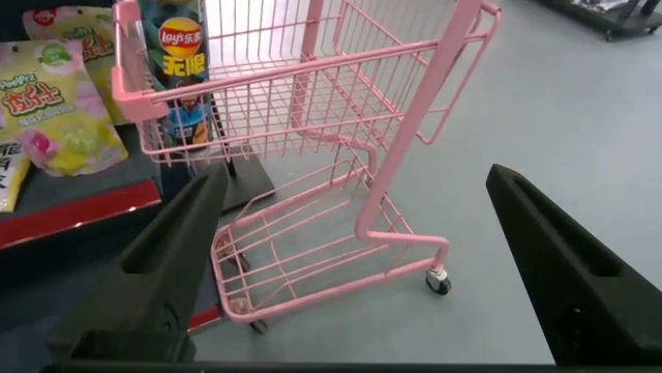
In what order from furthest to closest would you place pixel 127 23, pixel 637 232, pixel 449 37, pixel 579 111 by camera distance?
pixel 579 111
pixel 637 232
pixel 127 23
pixel 449 37

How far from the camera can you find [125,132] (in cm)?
64.9

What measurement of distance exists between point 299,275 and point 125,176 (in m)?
0.606

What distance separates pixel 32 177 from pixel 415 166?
1202 millimetres

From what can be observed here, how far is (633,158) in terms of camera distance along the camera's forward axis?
5.070 ft

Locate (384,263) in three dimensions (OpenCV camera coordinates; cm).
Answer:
(17.1, 24.6, 108.8)

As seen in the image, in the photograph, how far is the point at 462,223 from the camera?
1246 millimetres

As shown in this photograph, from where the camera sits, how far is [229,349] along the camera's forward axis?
92.1 cm

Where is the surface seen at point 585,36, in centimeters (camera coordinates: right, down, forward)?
(175.3, -102.8, 234.0)

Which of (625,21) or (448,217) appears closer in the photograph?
(448,217)

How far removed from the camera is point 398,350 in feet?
3.108

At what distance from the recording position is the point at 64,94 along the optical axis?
0.502 metres

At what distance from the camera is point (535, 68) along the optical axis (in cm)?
204.4

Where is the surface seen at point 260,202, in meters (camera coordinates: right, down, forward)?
(-0.256, 0.059, 1.244)

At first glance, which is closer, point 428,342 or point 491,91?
point 428,342

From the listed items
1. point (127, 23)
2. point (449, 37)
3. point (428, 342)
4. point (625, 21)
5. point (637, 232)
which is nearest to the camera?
point (449, 37)

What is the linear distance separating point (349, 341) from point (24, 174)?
82.3 cm

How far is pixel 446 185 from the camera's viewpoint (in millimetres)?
1357

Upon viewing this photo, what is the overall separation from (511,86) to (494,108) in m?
0.295

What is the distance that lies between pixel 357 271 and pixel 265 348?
34.4cm

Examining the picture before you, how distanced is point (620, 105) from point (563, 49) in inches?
24.86

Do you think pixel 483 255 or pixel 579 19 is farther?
pixel 579 19

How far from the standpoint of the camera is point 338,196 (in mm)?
1264
